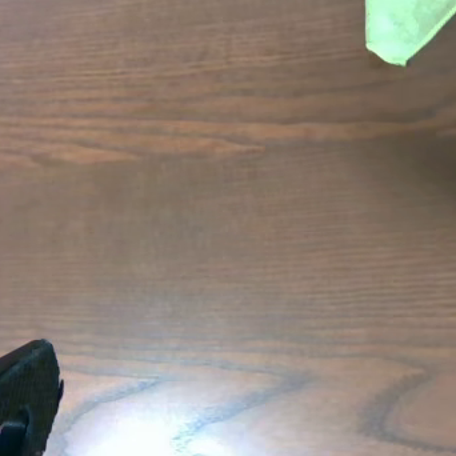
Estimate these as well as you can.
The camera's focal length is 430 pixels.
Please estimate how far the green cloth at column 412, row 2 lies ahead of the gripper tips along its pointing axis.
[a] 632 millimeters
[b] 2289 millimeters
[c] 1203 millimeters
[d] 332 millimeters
d
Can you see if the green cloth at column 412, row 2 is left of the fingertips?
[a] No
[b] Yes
a
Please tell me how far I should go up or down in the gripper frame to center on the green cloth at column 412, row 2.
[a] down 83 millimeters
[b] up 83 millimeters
b
